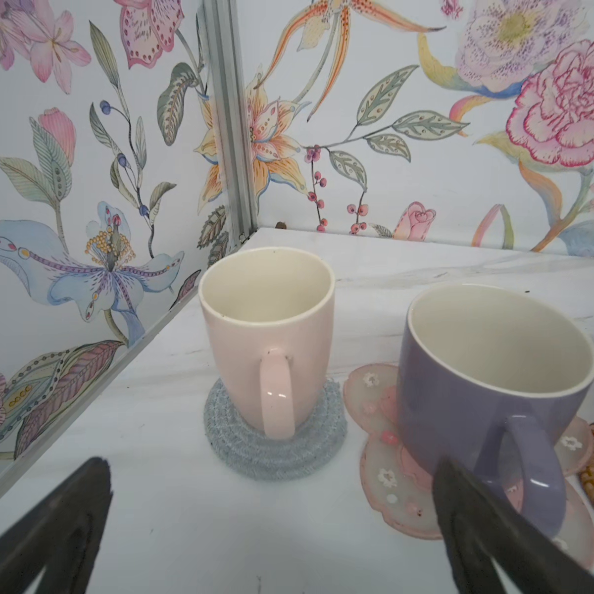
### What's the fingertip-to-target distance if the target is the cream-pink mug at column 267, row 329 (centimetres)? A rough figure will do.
8 centimetres.

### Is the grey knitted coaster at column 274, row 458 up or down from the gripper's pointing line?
Down.

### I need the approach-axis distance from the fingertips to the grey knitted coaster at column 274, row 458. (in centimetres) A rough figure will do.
9 centimetres.

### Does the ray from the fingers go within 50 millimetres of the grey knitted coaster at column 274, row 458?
No.

